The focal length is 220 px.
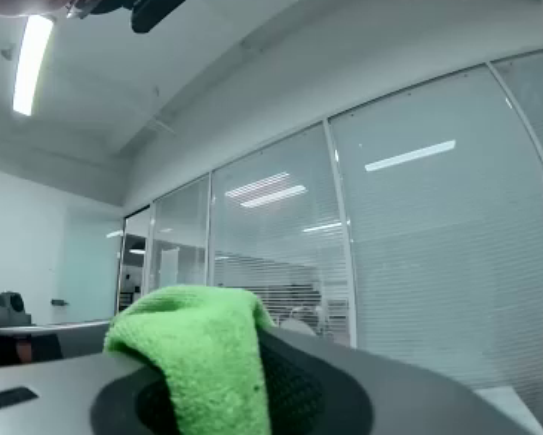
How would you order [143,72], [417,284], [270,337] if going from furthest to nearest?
[143,72]
[417,284]
[270,337]

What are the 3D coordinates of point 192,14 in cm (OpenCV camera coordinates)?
(-62.9, -179.2, 147.7)

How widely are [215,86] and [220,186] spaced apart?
4.345 feet

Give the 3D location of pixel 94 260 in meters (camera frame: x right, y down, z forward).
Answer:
(-2.468, 0.623, 2.543)

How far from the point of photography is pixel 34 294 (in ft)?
5.813

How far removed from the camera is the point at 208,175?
6.584ft

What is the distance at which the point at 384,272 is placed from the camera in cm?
107.4

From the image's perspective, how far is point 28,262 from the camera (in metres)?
1.792

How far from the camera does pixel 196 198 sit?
203.3 centimetres

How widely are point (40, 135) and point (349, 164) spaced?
3.854 m

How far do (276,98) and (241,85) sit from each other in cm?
58.4

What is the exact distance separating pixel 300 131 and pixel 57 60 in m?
2.721

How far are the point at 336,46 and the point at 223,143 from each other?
126.1 centimetres

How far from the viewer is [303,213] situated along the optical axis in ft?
4.595

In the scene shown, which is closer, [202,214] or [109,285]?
[202,214]

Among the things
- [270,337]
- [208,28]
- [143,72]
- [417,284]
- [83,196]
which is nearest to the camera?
[270,337]

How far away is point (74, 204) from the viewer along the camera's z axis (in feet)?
8.004

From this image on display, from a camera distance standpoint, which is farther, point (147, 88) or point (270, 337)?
point (147, 88)

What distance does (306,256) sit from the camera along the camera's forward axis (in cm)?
132.6

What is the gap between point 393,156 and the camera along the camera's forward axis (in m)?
1.163

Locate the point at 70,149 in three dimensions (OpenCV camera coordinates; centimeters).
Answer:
(-293.7, -103.2, 245.7)

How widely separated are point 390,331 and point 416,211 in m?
0.593

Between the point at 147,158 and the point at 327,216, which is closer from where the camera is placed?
the point at 327,216
